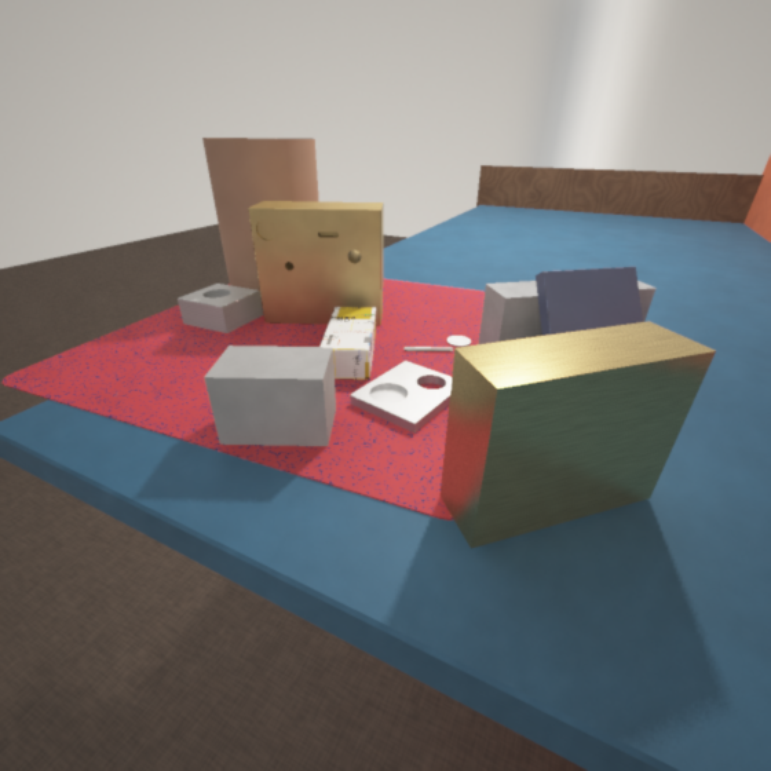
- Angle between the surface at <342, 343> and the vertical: 89 deg
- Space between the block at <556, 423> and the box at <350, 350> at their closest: 6in
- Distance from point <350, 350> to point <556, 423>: 8in
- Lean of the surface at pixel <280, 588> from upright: 0 deg
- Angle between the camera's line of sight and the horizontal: 30 deg
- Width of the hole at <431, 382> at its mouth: 1in
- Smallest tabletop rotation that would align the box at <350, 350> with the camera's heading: 2 deg
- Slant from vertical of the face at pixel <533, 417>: 0 deg
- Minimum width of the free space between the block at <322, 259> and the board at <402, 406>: 4in
